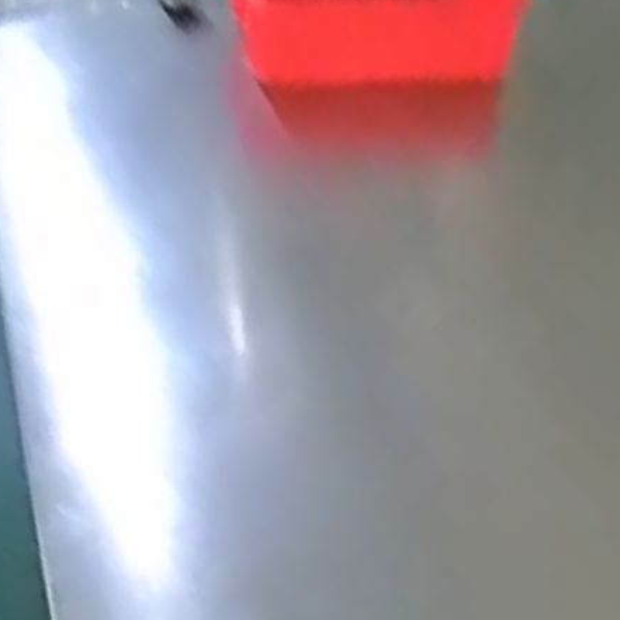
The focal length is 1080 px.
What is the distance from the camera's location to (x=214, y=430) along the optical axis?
1093 mm

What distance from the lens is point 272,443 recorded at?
1077 mm

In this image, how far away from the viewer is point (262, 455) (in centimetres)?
108.3

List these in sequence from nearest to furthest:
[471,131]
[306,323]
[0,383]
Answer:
[0,383] < [471,131] < [306,323]

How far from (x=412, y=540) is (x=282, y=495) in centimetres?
19.9

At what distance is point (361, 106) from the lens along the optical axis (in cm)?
84.9

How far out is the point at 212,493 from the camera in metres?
1.12

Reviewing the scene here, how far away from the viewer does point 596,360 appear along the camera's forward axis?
0.79 m

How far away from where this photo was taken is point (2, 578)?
451 mm

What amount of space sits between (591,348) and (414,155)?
0.21 m

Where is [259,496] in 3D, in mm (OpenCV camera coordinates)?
(-51, 191, 1093)

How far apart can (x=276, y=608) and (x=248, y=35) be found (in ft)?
1.89

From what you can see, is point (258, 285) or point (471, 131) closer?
point (471, 131)

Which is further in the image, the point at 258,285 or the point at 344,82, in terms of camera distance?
the point at 258,285

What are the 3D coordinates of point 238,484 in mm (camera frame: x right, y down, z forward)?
(-73, 179, 1104)

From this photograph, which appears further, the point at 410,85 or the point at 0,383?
the point at 410,85

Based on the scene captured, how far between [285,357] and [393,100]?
294 millimetres

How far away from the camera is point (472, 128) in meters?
0.86

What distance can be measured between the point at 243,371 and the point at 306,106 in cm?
31.2

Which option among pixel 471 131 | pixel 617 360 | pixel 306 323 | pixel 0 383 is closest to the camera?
pixel 0 383

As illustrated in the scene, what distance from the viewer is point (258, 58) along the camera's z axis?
2.657 feet

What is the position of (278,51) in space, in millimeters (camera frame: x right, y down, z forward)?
(-23, -189, 812)

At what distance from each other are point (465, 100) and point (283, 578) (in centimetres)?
53.5
